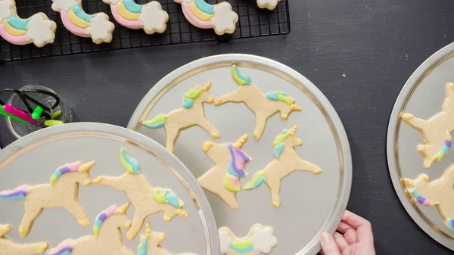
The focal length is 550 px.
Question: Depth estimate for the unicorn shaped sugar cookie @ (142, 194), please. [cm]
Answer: Somewhere near 73.2cm.

